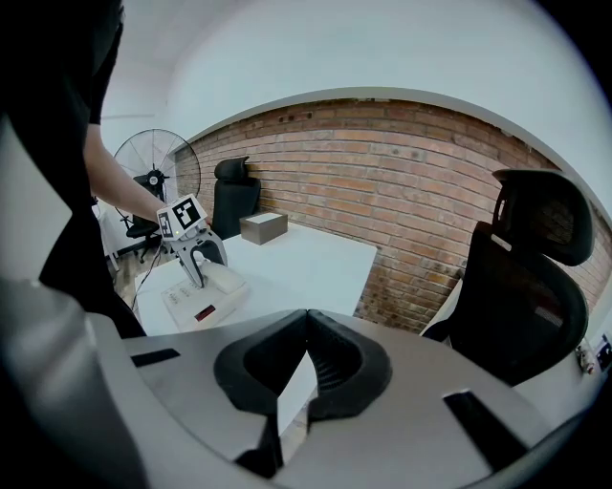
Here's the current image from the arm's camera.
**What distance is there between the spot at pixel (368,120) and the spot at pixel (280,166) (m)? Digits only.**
0.558

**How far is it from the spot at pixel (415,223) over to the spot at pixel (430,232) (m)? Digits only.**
0.086

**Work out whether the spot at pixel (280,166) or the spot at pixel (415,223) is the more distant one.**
spot at pixel (280,166)

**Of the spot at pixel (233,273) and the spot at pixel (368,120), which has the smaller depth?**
spot at pixel (233,273)

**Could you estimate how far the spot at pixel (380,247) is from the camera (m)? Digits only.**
0.706

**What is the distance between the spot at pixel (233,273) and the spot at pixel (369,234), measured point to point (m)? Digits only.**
0.648

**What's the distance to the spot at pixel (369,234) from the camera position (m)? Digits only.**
0.713

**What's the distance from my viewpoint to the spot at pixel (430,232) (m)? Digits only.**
0.556

